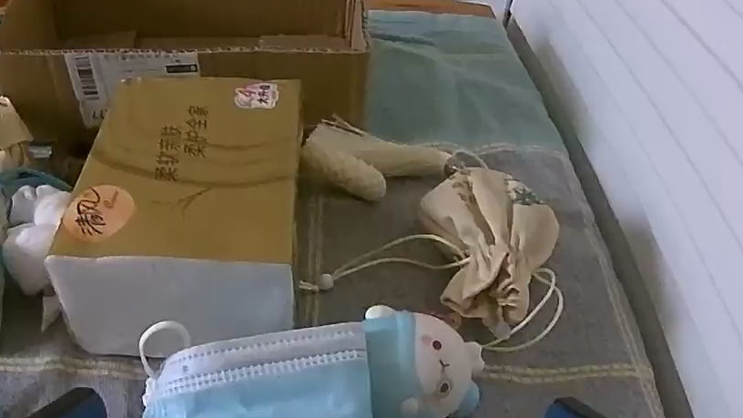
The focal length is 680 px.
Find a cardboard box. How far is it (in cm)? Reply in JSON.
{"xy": [180, 211], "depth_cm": 26.3}
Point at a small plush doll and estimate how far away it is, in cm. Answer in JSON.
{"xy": [423, 367], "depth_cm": 23.7}
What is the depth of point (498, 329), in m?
0.299
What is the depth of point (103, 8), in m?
0.463
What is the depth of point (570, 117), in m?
0.448
